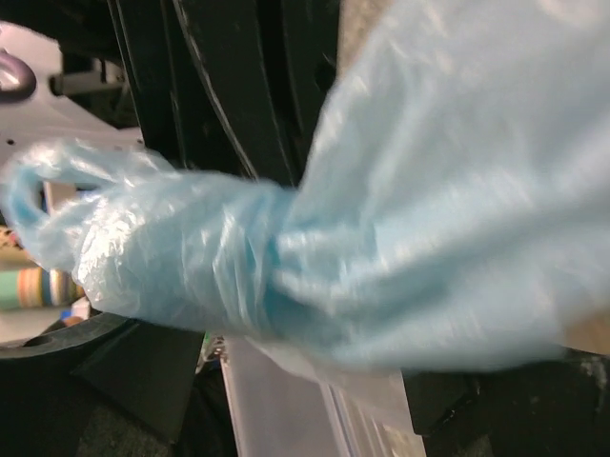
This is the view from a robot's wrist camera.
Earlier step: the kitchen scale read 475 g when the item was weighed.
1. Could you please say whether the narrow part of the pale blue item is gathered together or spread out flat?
It is gathered together.
2. Camera-to-surface at (523, 237) range in meters? Return JSON.
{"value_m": 0.064}
3. i need the depth for the surface at (97, 384)
In meters, please. Return JSON.
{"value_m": 0.071}
4. What distance separates the bag at (191, 257) from the camera in meters? Return JSON.
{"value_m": 0.082}
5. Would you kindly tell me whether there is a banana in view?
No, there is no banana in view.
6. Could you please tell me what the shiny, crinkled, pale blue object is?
A plastic bag
7. Distance of the surface at (246, 150) from the lens in meters? Return JSON.
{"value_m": 0.104}
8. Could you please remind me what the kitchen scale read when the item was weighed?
The kitchen scale read 475 g.
